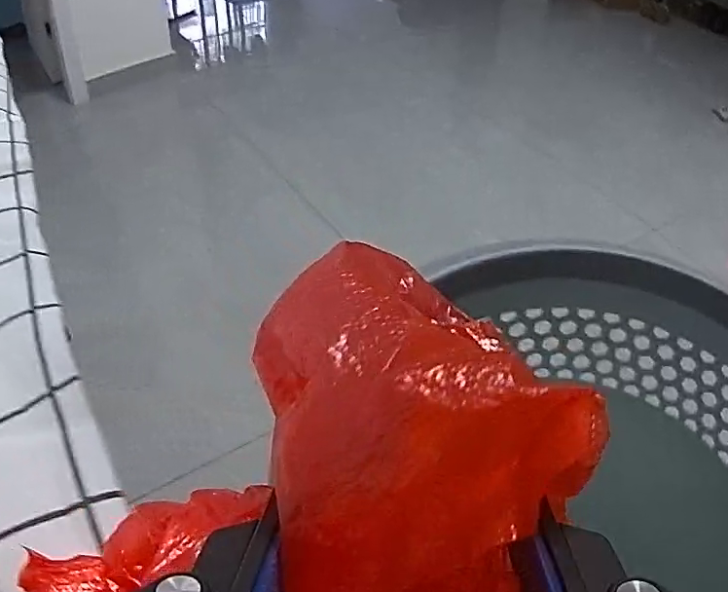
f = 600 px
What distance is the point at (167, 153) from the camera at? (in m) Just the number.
1.721
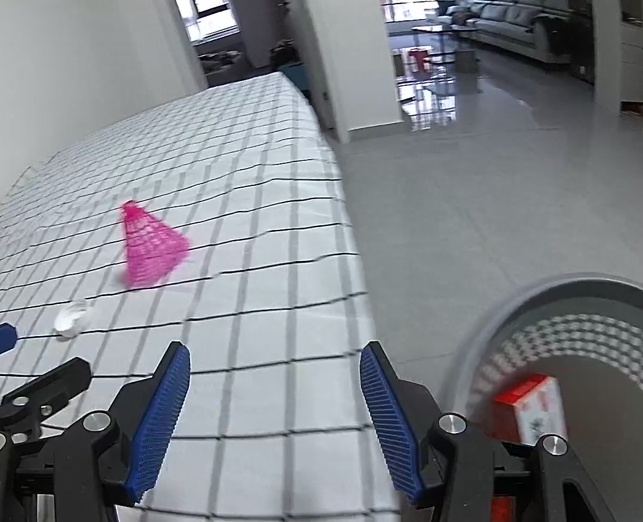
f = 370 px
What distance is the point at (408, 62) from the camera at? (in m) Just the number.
3.638
